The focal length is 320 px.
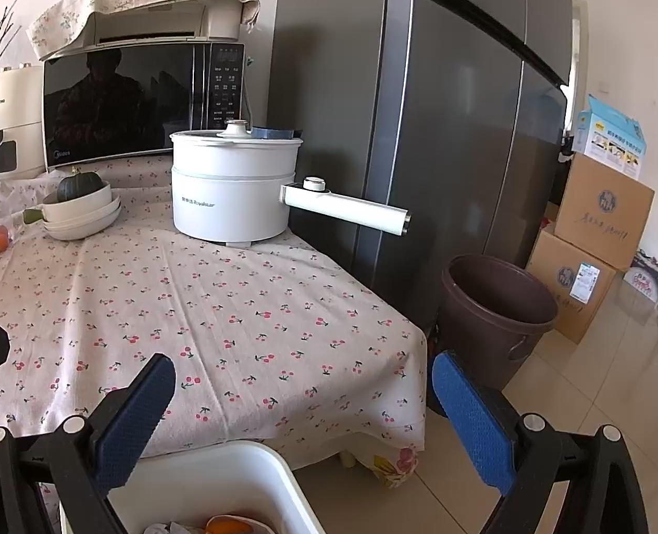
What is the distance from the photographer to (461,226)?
70.6 cm

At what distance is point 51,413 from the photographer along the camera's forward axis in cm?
17.4

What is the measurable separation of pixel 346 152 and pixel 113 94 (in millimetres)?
505

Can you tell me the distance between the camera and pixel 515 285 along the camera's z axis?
626 millimetres

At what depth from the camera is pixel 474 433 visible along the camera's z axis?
0.08m

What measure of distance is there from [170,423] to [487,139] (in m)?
0.76

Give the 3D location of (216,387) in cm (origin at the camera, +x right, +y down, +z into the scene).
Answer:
(-9.5, 10.4, 25.0)

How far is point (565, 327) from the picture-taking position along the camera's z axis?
2.971 feet

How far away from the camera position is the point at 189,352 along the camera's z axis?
282mm

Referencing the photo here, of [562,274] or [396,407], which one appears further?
[562,274]

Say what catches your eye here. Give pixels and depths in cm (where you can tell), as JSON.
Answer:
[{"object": "brown bucket", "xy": [493, 308]}, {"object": "grey fridge", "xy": [441, 131], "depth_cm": 53.5}]

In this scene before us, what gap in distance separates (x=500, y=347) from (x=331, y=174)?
0.48m

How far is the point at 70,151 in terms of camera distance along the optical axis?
470mm

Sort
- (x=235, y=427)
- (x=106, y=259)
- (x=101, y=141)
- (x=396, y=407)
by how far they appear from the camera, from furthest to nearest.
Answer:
(x=101, y=141)
(x=106, y=259)
(x=396, y=407)
(x=235, y=427)

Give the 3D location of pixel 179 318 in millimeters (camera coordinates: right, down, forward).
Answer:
(-164, 58, 325)

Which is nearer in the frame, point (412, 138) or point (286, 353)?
point (286, 353)

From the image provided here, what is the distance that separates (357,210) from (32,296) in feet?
1.64

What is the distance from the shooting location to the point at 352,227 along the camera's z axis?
65.1 cm
